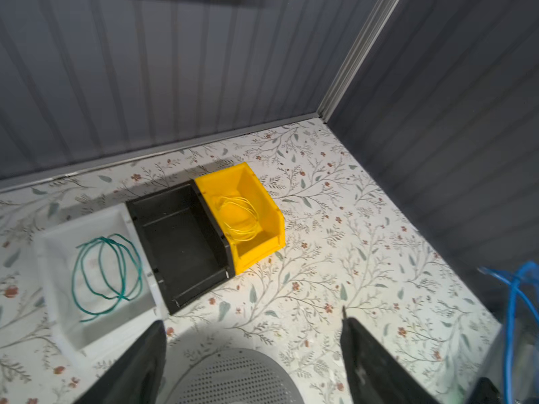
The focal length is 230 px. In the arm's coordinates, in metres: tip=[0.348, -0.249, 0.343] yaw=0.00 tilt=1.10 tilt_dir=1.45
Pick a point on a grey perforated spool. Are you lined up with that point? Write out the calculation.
Grey perforated spool: at (238, 376)
Where the gripper would land if lowered vertically: (203, 363)
Offset right in the picture ≈ 0.047 m
Offset up in the picture ≈ -0.013 m
Picture right, in the arm's axes = (cos(yaw), sin(yaw)) = (cos(0.00), sin(0.00)) = (1.000, 0.000)
Picture up, in the arm's axes = (-sin(yaw), cos(yaw)) = (0.000, 1.000)
Move = offset right * picture right + offset up * picture up = 0.047 * (1.000, 0.000) + (-0.013) * (0.000, 1.000) = (0.047, -0.013) m
Target = tip + move = (0.348, -0.249) + (0.047, -0.013) = (0.395, -0.262) m
Length of the move = sqrt(0.047^2 + (-0.013)^2) = 0.049 m
Lined up (within 0.02 m)? 0.049 >= 0.02, so no
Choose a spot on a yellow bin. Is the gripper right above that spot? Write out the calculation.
Yellow bin: at (251, 225)
Where the gripper would land if lowered vertically: (203, 363)
Offset right in the picture ≈ 0.080 m
Offset up in the picture ≈ 0.238 m
Picture right, in the arm's axes = (cos(yaw), sin(yaw)) = (cos(0.00), sin(0.00)) = (1.000, 0.000)
Picture up, in the arm's axes = (-sin(yaw), cos(yaw)) = (0.000, 1.000)
Move = offset right * picture right + offset up * picture up = 0.080 * (1.000, 0.000) + 0.238 * (0.000, 1.000) = (0.080, 0.238) m
Target = tip + move = (0.348, -0.249) + (0.080, 0.238) = (0.428, -0.011) m
Length of the move = sqrt(0.080^2 + 0.238^2) = 0.251 m
Lined up (within 0.02 m)? 0.251 >= 0.02, so no
